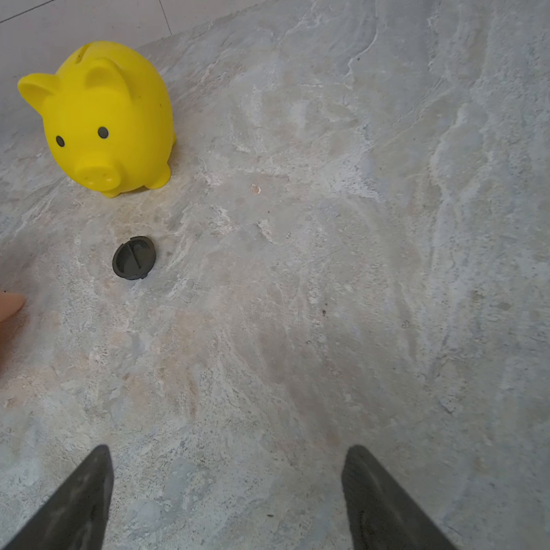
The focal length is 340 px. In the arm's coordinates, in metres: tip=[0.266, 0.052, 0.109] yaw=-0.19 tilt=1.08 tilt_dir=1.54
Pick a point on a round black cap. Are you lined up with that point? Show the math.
Round black cap: pixel (134, 259)
Where the gripper would land if lowered vertically: (282, 484)
Error right in the image: about -0.107 m
Error up in the image: about 0.147 m
Image right, in the arm's axes = (cos(yaw), sin(yaw)) = (cos(-0.19), sin(-0.19)) = (0.982, -0.189)
Image up, in the arm's axes = (-sin(yaw), cos(yaw)) = (0.189, 0.982)
Move = error right * image right + error up * image up = -0.107 * (0.982, -0.189) + 0.147 * (0.189, 0.982) = (-0.077, 0.165) m
Target = tip + move = (0.266, 0.052) + (-0.077, 0.165) = (0.189, 0.217) m
Distance to move = sqrt((-0.077)^2 + 0.165^2) = 0.182 m
Lined up (within 0.02 m)? 0.182 >= 0.02, so no
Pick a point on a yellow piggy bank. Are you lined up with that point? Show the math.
Yellow piggy bank: pixel (104, 105)
Where the gripper would land if lowered vertically: (282, 484)
Error right in the image: about -0.096 m
Error up in the image: about 0.214 m
Image right, in the arm's axes = (cos(yaw), sin(yaw)) = (cos(-0.19), sin(-0.19)) = (0.982, -0.189)
Image up, in the arm's axes = (-sin(yaw), cos(yaw)) = (0.189, 0.982)
Move = error right * image right + error up * image up = -0.096 * (0.982, -0.189) + 0.214 * (0.189, 0.982) = (-0.054, 0.228) m
Target = tip + move = (0.266, 0.052) + (-0.054, 0.228) = (0.212, 0.280) m
Distance to move = sqrt((-0.054)^2 + 0.228^2) = 0.234 m
Lined up (within 0.02 m)? 0.234 >= 0.02, so no
